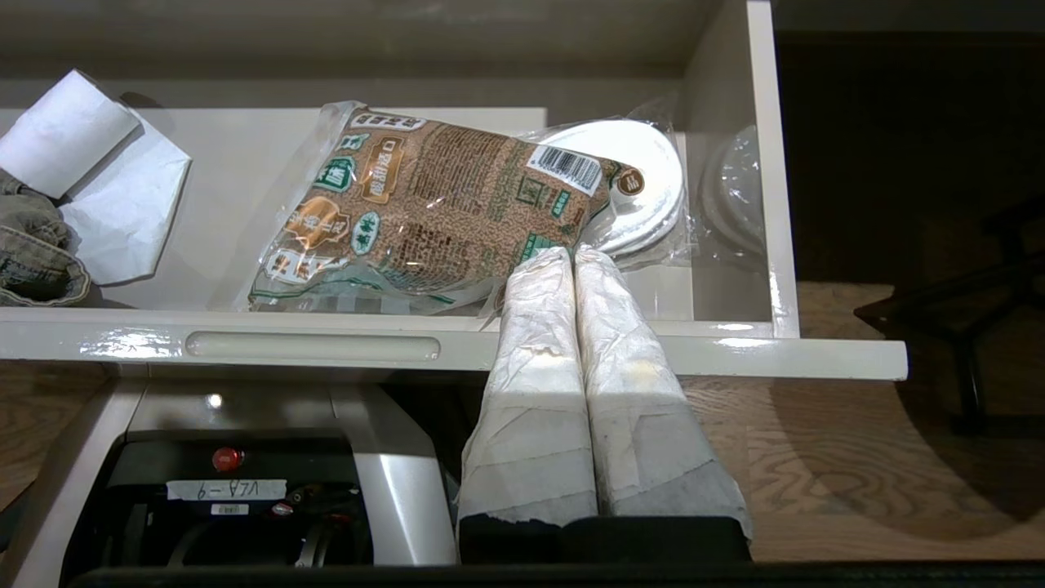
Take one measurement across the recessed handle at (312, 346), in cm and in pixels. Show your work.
Actual size ≈ 9.8 cm
Edge pixels: (185, 344), (440, 349)
Size in the image = √((440 − 185)² + (349 − 344)²) = 255 px
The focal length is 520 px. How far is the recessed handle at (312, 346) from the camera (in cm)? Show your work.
Depth = focal length × actual size ÷ size in the image = 520 × 9.8 ÷ 255 = 20.0 cm
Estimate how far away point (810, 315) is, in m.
0.894
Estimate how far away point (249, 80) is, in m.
0.437
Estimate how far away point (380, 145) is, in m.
0.335
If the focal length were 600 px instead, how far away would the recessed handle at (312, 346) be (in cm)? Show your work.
Depth = focal length × actual size ÷ size in the image = 600 × 9.8 ÷ 255 = 23.1 cm
